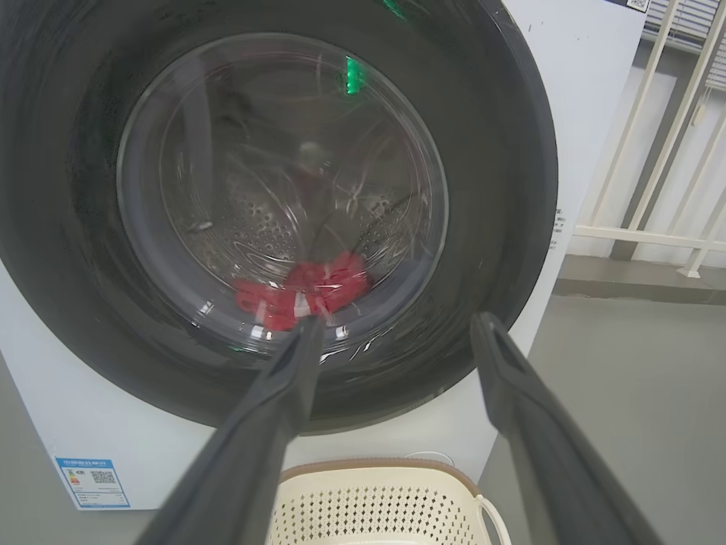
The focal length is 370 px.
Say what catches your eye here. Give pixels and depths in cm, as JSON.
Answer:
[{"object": "door", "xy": [503, 189], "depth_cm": 32.2}]

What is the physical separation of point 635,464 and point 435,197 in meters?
0.740

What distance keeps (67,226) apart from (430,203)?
325 millimetres

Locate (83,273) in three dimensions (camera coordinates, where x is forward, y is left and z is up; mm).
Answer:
(345, 248, -1)

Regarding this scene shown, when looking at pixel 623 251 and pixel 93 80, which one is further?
pixel 623 251

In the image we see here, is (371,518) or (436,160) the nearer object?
(436,160)

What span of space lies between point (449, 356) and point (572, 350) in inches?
33.14

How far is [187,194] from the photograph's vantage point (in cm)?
40.8

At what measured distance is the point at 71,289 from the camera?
0.346 m

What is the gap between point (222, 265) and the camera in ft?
1.490

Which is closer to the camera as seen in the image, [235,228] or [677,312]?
[235,228]

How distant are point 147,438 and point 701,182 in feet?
6.175

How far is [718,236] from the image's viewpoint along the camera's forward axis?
1.364 m

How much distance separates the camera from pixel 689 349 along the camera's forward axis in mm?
1064

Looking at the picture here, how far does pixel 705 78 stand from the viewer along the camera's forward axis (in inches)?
45.69

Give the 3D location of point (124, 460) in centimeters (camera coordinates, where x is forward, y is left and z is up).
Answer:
(48.0, 30.6, -24.1)

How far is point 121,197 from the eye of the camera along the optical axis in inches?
13.79

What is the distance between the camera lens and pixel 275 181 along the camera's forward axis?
41.6 cm
